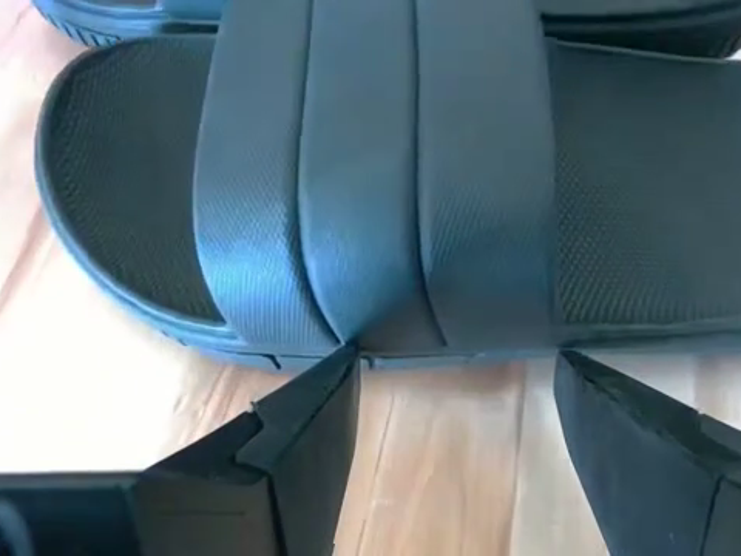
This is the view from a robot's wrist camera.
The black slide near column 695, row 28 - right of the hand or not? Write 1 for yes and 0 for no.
1
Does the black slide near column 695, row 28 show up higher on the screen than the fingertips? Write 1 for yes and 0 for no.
1
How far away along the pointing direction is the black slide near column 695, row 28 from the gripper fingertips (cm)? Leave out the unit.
6.4
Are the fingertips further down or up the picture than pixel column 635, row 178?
down
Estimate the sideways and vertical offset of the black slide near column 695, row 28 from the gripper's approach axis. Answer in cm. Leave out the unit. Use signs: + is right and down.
(7.1, -7.6)
